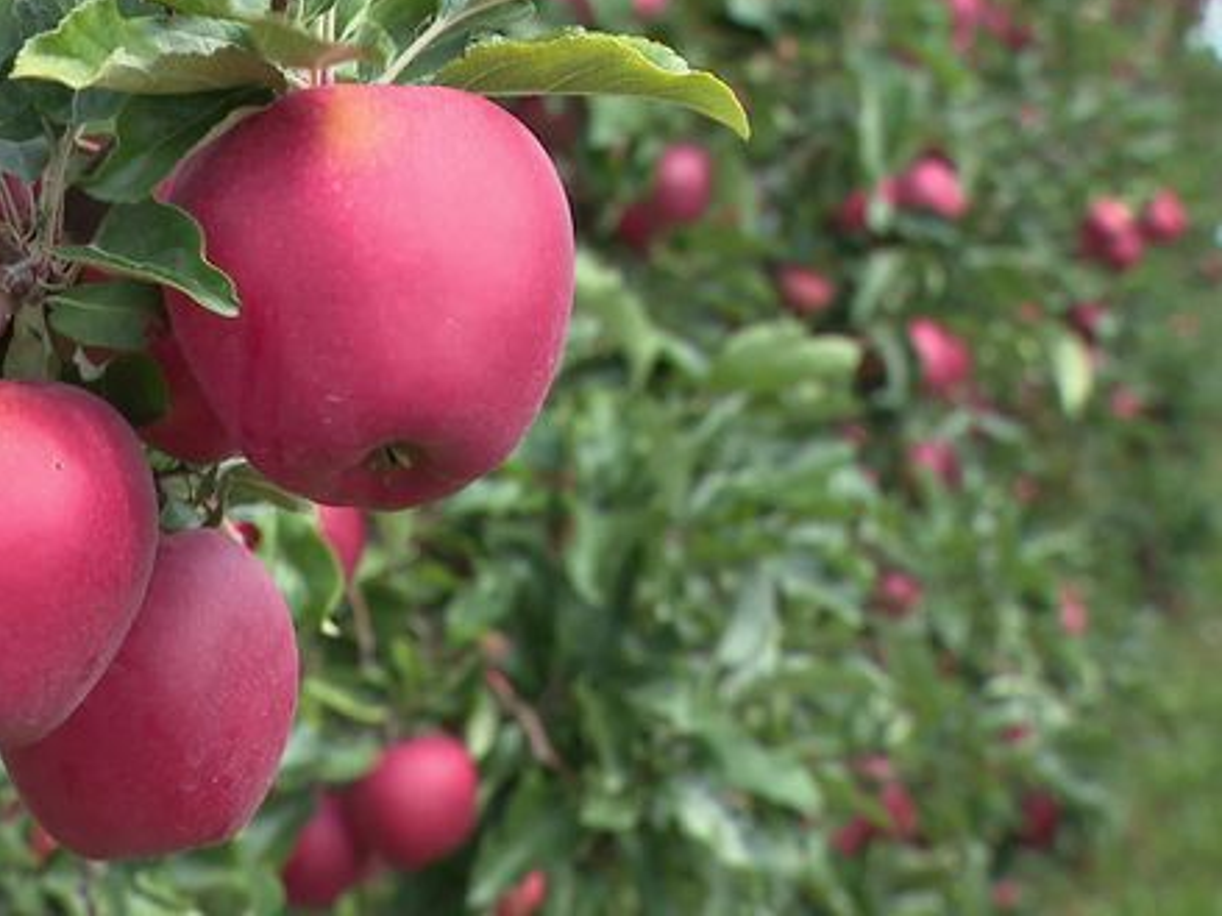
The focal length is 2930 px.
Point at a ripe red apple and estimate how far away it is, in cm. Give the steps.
Pixel: (379, 290)
Edges: (374, 508), (385, 90)
Size in pixels = √((385 − 374)² + (508 − 90)²) = 418 px
Actual size ≈ 7.6 cm
Distance from the camera = focal length × actual size ÷ size in pixels = 2930 × 7.6 ÷ 418 = 53.3 cm
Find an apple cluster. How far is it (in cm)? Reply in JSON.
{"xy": [62, 491], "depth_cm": 53.1}
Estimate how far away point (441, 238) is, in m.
0.534
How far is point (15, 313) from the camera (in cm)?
56.7
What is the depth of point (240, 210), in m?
0.538
